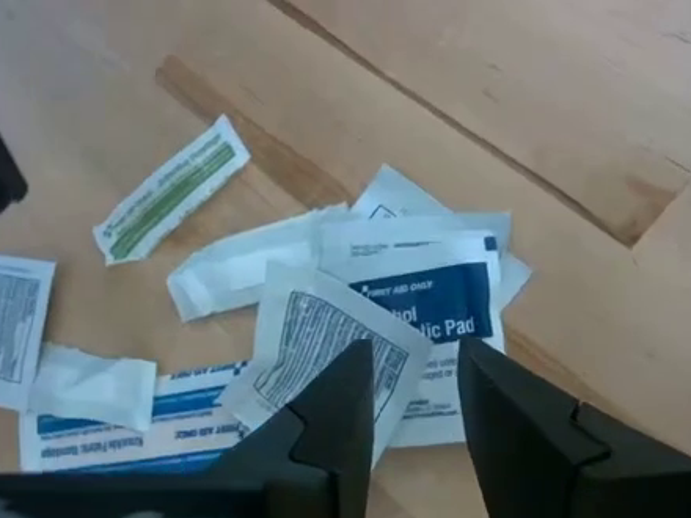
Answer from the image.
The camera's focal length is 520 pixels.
(1) If the arm on the image's right takes whichever of the two is further right, which does it take, the bandage packet at (65,445) or the small white packet at (195,173)?
Solution: The small white packet.
(2) Relative to the gripper in the camera image, which side does the small white packet at (195,173) leave unoccupied, right or left?
Solution: Right.
(3) If you convert top-origin pixel y to y-up coordinates using y' = height - y, which has the smaller y', the printed white packet at (316,316) or the bandage packet at (65,445)?
Solution: The bandage packet.
(4) If we want the bandage packet at (65,445) and the printed white packet at (316,316) less likely to touch, which way should the bandage packet at (65,445) be nudged sideways in the picture, right or left?
Solution: Left.
